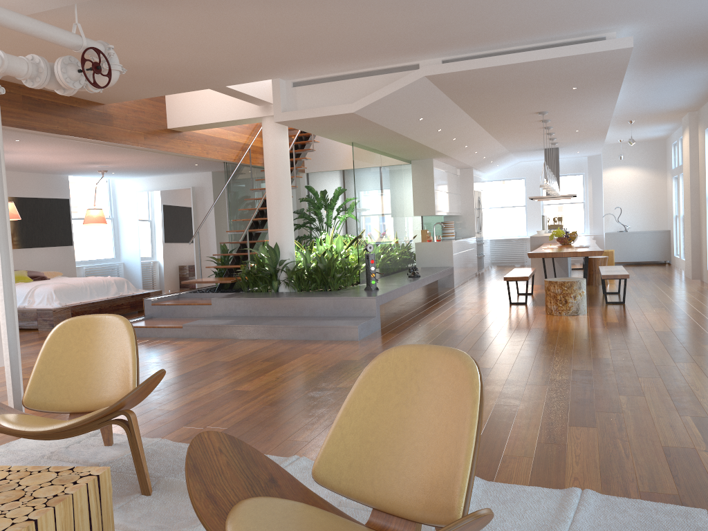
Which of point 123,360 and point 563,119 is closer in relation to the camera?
point 123,360

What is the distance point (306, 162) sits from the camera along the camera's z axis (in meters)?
12.2

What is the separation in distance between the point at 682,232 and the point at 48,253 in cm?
1172

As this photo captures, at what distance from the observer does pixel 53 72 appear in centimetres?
407

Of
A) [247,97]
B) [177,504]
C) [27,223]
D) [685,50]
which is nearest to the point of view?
[177,504]

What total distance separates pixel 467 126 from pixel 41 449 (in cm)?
698

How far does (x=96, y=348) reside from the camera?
319 cm

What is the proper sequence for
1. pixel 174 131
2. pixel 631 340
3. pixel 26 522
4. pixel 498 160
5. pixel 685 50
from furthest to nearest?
pixel 498 160, pixel 174 131, pixel 685 50, pixel 631 340, pixel 26 522

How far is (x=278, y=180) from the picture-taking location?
7.69 m

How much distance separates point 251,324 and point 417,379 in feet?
15.8

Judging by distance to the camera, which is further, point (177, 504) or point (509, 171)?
point (509, 171)

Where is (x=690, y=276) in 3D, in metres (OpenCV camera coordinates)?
(5.56, 0.18, 10.14)

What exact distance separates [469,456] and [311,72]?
5.20m

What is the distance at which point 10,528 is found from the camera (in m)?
1.32

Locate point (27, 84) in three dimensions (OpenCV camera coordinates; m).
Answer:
(-2.14, -1.19, 4.02)

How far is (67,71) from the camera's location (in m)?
4.02

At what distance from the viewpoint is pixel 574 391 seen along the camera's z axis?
3.95 metres

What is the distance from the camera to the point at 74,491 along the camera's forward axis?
150cm

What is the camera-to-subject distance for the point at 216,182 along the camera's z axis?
1187 centimetres

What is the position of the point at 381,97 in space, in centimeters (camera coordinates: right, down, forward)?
(27, -164, 596)

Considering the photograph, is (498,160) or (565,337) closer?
(565,337)

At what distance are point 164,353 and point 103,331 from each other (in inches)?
112

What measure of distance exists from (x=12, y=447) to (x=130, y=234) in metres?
9.60
